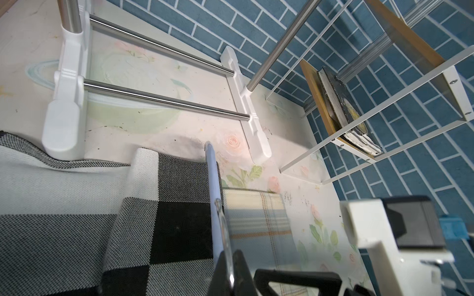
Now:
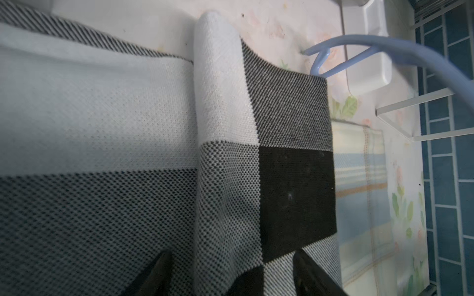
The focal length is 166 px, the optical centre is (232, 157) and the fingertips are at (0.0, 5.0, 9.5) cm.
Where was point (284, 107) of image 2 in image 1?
[181, 182]
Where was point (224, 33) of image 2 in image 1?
[144, 154]
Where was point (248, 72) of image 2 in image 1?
[161, 167]
